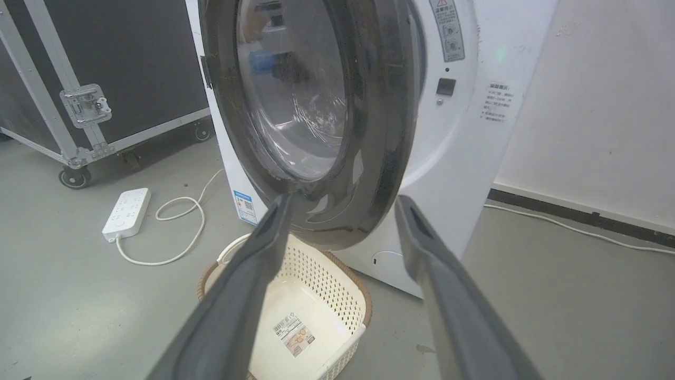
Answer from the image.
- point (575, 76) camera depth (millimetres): 664
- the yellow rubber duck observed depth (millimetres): not in view
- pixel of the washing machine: (464, 159)
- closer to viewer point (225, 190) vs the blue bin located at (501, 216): no blue bin in this image
